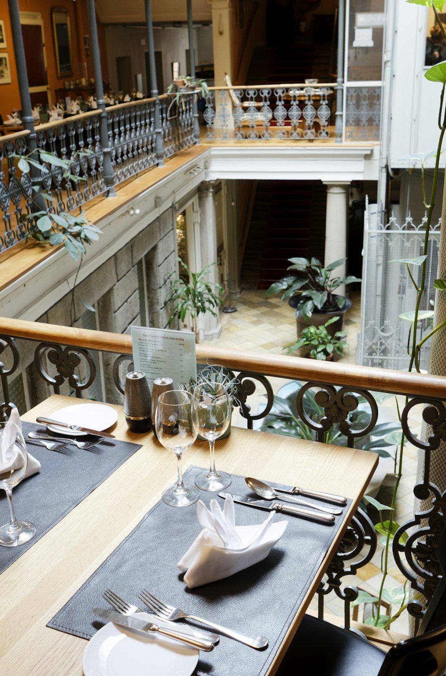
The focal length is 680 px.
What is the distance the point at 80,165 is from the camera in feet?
19.6

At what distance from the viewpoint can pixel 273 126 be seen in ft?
39.0

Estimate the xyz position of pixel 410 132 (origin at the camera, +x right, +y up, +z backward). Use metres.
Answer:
(2.27, 2.49, -8.21)

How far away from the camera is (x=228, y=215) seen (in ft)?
40.5

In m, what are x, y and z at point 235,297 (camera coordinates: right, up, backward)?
(0.23, 0.73, -12.31)

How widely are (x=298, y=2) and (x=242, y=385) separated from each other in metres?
17.6

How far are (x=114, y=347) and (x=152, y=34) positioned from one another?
22.8 ft

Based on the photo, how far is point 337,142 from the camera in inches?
380

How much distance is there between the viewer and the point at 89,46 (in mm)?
14000

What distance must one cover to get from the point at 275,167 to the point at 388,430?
5464 mm

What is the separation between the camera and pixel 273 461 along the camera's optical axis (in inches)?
71.7

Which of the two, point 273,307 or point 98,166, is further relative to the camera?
point 273,307

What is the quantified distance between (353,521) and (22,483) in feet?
3.11

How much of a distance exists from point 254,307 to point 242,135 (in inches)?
115

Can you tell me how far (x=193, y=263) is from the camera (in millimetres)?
10536

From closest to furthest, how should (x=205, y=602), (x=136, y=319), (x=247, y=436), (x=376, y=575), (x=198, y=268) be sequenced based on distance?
1. (x=205, y=602)
2. (x=247, y=436)
3. (x=376, y=575)
4. (x=136, y=319)
5. (x=198, y=268)

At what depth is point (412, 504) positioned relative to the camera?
593cm

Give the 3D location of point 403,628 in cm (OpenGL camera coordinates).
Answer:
(122, -198, -464)

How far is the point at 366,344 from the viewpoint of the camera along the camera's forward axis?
7.80 metres

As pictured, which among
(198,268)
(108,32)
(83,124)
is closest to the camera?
(83,124)

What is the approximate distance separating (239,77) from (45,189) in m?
9.49

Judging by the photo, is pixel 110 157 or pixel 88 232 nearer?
pixel 88 232
